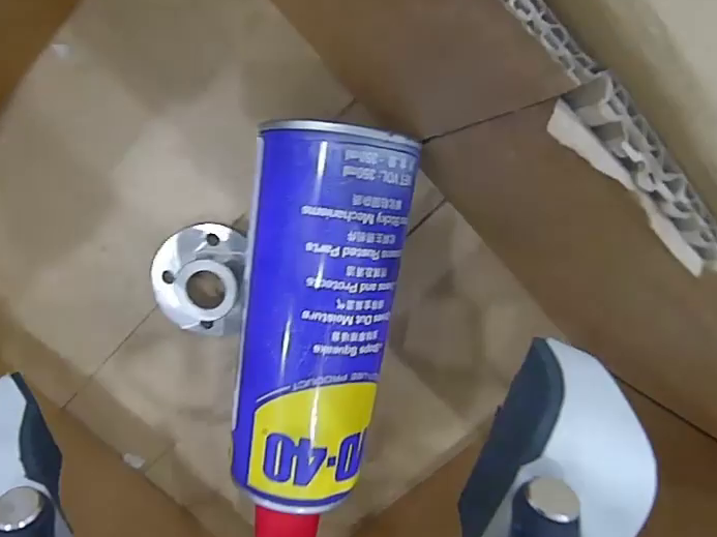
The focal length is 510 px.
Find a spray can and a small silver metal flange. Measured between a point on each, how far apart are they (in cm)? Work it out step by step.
Spray can: pixel (331, 201), depth ≈ 18.4 cm
Small silver metal flange: pixel (198, 269), depth ≈ 23.6 cm
Difference across the image ≈ 6.3 cm
Depth difference = 23.6 − 18.4 = 5.2 cm
Straight-line distance = √(difference across the image² + depth difference²) = √(6.3² + 5.2²) = 8.2 cm
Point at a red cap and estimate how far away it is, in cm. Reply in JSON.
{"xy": [286, 535], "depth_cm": 23.8}
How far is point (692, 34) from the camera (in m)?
0.077
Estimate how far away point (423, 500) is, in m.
0.272
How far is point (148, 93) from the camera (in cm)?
23.1
